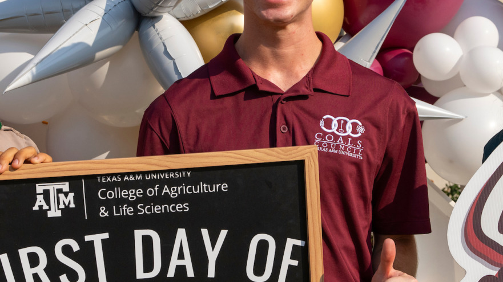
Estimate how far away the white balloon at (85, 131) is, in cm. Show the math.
Endpoints: (47, 130), (139, 130)
Real size ≈ 35.2 cm
Size in the image = 139 − 47 = 92 px
Focal length ≈ 760 px
Depth = focal length × real size / size in the image = 760 × 35.2 / 92 = 290.8 cm
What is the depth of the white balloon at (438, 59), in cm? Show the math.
Endpoints: (412, 54), (463, 54)
Real size ≈ 19.3 cm
Size in the image = 463 − 412 = 51 px
Depth = focal length × real size / size in the image = 760 × 19.3 / 51 = 287.6 cm
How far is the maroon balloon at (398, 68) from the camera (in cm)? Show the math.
Endpoints: (392, 48), (405, 88)
Real size ≈ 17.0 cm
Size in the image = √((405 − 392)² + (88 − 48)²) = 42 px
Depth = focal length × real size / size in the image = 760 × 17.0 / 42 = 307.6 cm
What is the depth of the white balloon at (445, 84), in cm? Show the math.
Endpoints: (422, 86), (464, 84)
Real size ≈ 16.6 cm
Size in the image = √((464 − 422)² + (86 − 84)²) = 42 px
Depth = focal length × real size / size in the image = 760 × 16.6 / 42 = 300.4 cm
